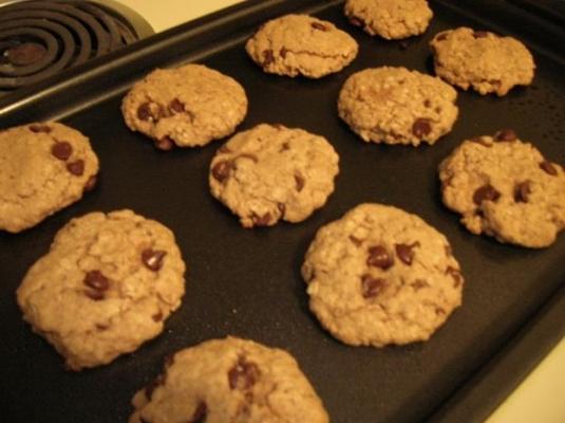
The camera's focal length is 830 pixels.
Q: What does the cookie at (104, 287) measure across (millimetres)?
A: 65 millimeters
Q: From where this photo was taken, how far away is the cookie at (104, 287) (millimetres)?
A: 324 millimeters
